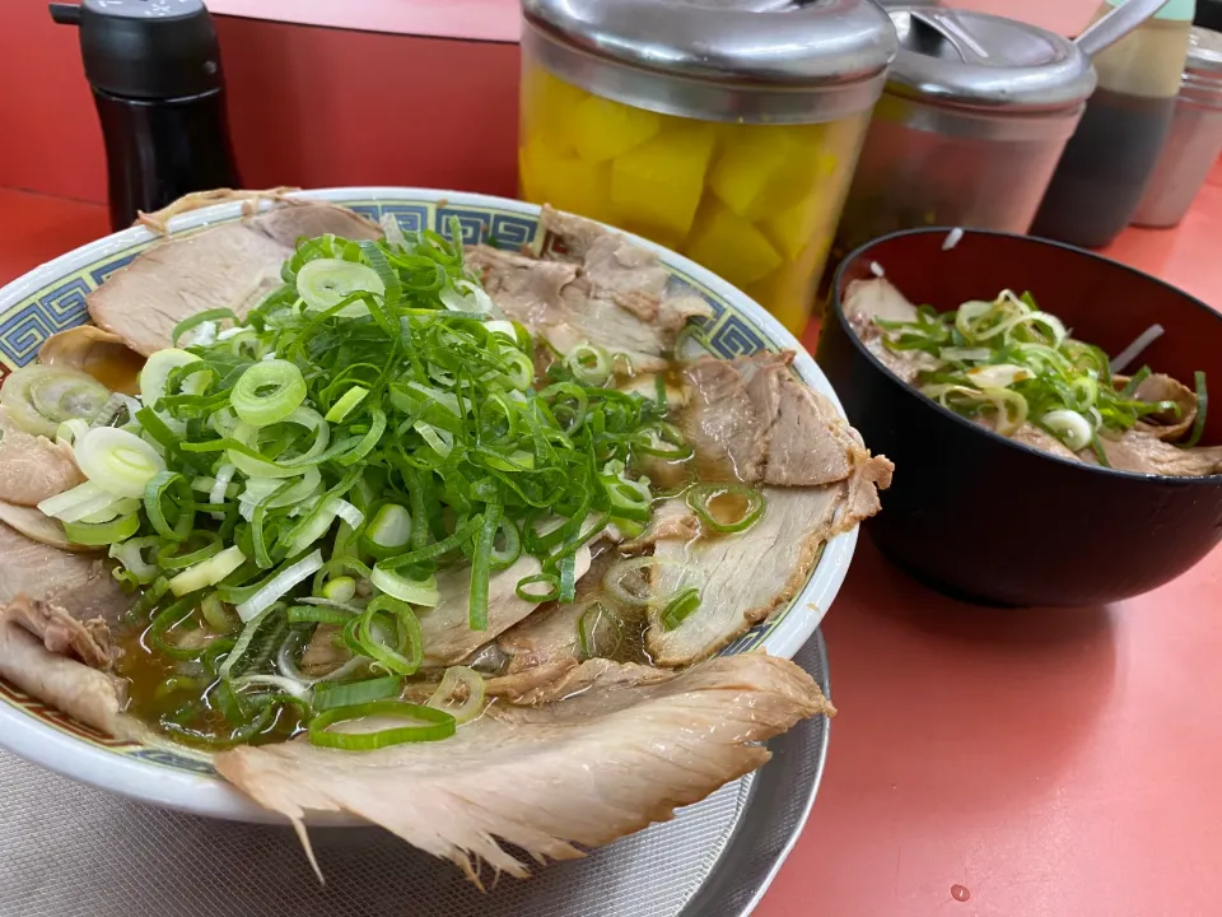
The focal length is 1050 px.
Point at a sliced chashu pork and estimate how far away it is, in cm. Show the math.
Position in the image: (546, 766)
Endpoints: (266, 806), (831, 710)
Apparent size = sqrt((831 - 266)^2 + (806 - 710)^2) = 573 px
True size: about 10.9 cm
Depth = focal length * true size / apparent size = 1050 * 10.9 / 573 = 20.0 cm
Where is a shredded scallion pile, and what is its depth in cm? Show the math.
Position in the image: (1025, 372)
Endpoints: (880, 321), (1198, 433)
Apparent size = sqrt((1198 - 880)^2 + (433 - 321)^2) = 337 px
True size: about 10.1 cm
Depth = focal length * true size / apparent size = 1050 * 10.1 / 337 = 31.5 cm
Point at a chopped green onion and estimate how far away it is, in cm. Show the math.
Position in the image: (381, 738)
Endpoints: (309, 730), (453, 721)
Apparent size = sqrt((453 - 309)^2 + (730 - 721)^2) = 144 px
True size: about 2.9 cm
Depth = focal length * true size / apparent size = 1050 * 2.9 / 144 = 21.1 cm
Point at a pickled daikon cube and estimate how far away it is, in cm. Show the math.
Position in the image: (769, 167)
Endpoints: (710, 186), (824, 150)
Apparent size = sqrt((824 - 710)^2 + (186 - 150)^2) = 120 px
True size: about 3.6 cm
Depth = focal length * true size / apparent size = 1050 * 3.6 / 120 = 31.5 cm
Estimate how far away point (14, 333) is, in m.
0.269
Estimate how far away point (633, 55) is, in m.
0.289
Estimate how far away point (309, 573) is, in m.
0.235
